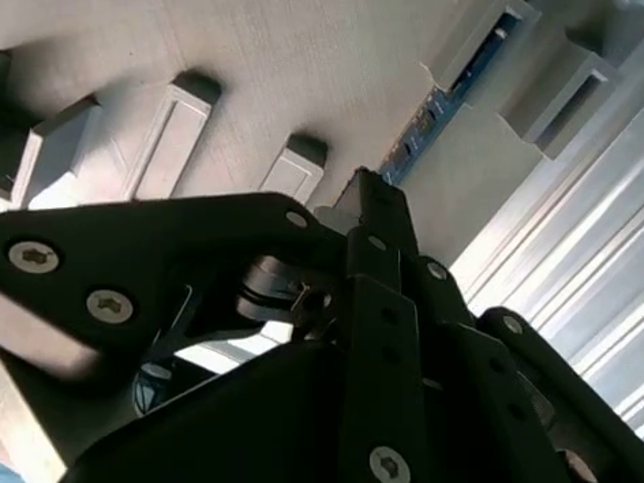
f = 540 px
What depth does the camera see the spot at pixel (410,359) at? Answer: 8.8 centimeters
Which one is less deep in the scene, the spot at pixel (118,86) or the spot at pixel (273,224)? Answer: the spot at pixel (273,224)
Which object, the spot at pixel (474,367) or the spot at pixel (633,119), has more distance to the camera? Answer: the spot at pixel (633,119)
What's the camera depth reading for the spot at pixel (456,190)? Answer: 22.1 centimeters
